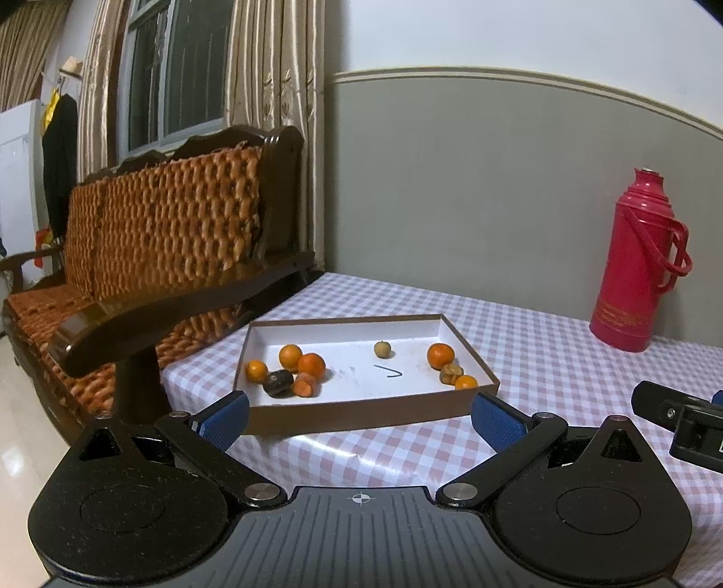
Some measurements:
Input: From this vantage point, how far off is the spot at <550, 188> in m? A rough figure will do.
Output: Close to 0.64 m.
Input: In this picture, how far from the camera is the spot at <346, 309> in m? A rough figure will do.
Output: Close to 0.71 m.
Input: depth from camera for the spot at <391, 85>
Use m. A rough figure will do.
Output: I'd say 0.71 m.
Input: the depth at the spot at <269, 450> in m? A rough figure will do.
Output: That's 0.39 m.
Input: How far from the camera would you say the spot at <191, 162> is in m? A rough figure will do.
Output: Roughly 0.85 m from the viewpoint.
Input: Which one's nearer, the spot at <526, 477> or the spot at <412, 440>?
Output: The nearer one is the spot at <526, 477>.
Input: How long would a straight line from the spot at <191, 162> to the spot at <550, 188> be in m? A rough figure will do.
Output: Just about 0.97 m.
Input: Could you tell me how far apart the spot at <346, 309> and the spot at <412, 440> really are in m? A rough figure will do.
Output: Estimated: 0.38 m.
